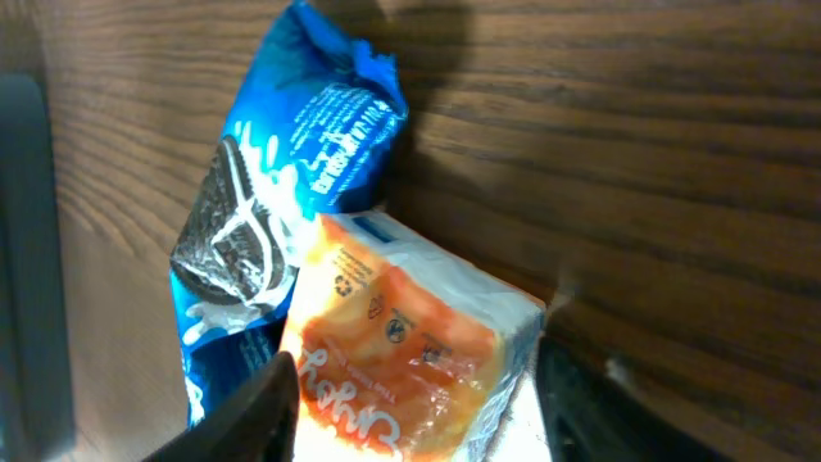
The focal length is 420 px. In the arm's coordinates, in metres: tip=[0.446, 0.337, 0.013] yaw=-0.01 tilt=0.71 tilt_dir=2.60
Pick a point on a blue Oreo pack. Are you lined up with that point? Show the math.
Blue Oreo pack: at (276, 180)
Where the gripper would land, going straight down: (405, 382)
Gap right in the image ≈ -0.029 m
Gap up in the image ≈ 0.046 m
Image right, in the arm's axes = (cos(yaw), sin(yaw)) = (cos(-0.01), sin(-0.01)) = (1.000, -0.010)
Image up, in the arm's axes = (-sin(yaw), cos(yaw)) = (0.010, 1.000)
Move = gap right · image right + gap up · image up = -0.029 · (1.000, -0.010) + 0.046 · (0.010, 1.000) = (-0.029, 0.046) m
Goal = tip + move = (0.446, 0.337) + (-0.029, 0.046) = (0.417, 0.383) m
Length of the move = √((-0.029)² + 0.046²) = 0.054 m
Lined up (within 0.02 m)? 0.054 ≥ 0.02, so no
